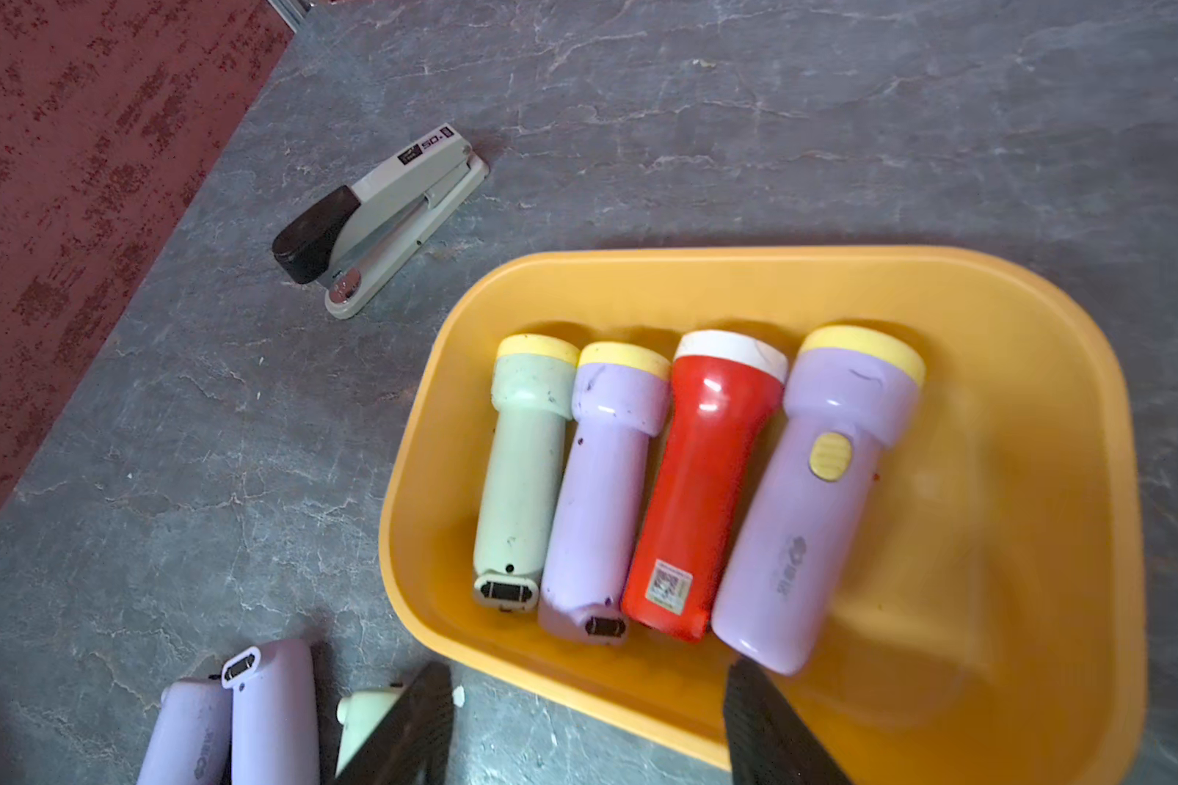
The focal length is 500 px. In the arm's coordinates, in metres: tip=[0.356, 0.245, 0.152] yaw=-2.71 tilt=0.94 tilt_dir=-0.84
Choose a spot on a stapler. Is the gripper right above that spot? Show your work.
Stapler: pixel (332, 246)
Going straight down, the gripper lands at: (690, 672)
Gap right in the image ≈ -0.211 m
Gap up in the image ≈ 0.235 m
Image right, in the arm's axes = (cos(yaw), sin(yaw)) = (cos(-2.71), sin(-2.71)) = (-0.908, -0.418)
Image up, in the arm's axes = (-sin(yaw), cos(yaw)) = (0.418, -0.908)
Move = gap right × image right + gap up × image up = -0.211 × (-0.908, -0.418) + 0.235 × (0.418, -0.908) = (0.290, -0.125) m
Target = tip + move = (0.356, 0.245) + (0.290, -0.125) = (0.646, 0.120) m
Distance to move = √(0.290² + (-0.125)²) = 0.316 m
Lined up (within 0.02 m)? 0.316 ≥ 0.02, so no
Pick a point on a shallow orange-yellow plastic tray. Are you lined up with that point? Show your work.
Shallow orange-yellow plastic tray: pixel (968, 692)
Going straight down, the gripper lands at: (690, 672)
Gap right in the image ≈ 0.091 m
Gap up in the image ≈ -0.005 m
Image right, in the arm's axes = (cos(yaw), sin(yaw)) = (cos(-2.71), sin(-2.71)) = (-0.908, -0.418)
Image up, in the arm's axes = (-sin(yaw), cos(yaw)) = (0.418, -0.908)
Move = gap right × image right + gap up × image up = 0.091 × (-0.908, -0.418) + (-0.005) × (0.418, -0.908) = (-0.085, -0.033) m
Target = tip + move = (0.356, 0.245) + (-0.085, -0.033) = (0.271, 0.212) m
Distance to move = √((-0.085)² + (-0.033)²) = 0.091 m
Lined up (within 0.02 m)? 0.091 ≥ 0.02, so no
